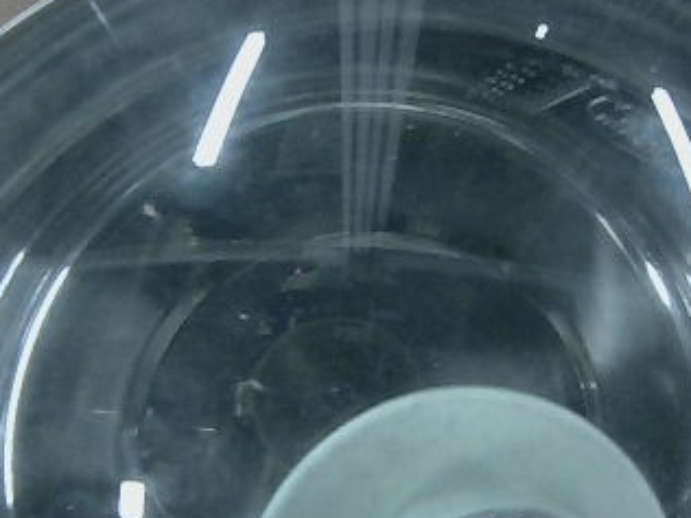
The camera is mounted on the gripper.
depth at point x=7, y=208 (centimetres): 20
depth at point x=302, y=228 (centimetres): 22
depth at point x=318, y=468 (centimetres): 18
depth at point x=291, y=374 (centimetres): 22
